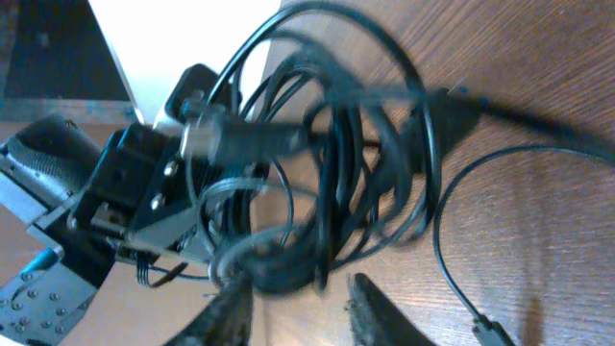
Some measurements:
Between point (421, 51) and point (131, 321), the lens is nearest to point (421, 51).
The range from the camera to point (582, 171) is 13.4 cm.
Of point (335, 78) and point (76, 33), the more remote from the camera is point (76, 33).
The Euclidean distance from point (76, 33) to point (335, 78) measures 124.9 cm.
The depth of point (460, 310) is 20.2 cm.
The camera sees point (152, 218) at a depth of 16.5 cm.
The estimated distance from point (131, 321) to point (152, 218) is 82.8 cm.
